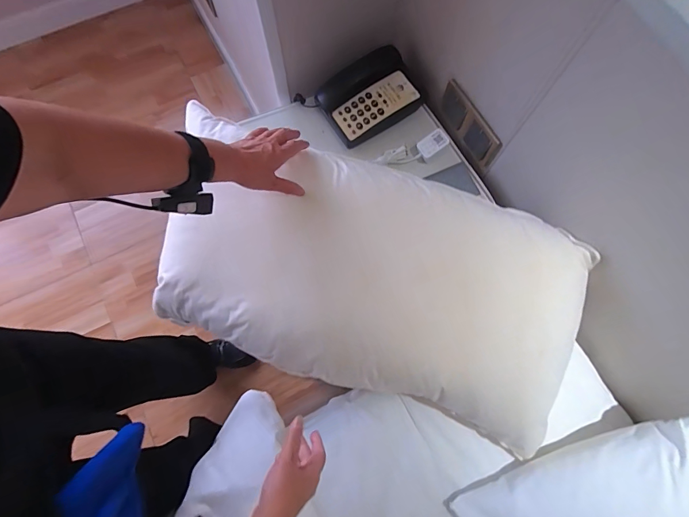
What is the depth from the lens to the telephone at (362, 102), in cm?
80.8
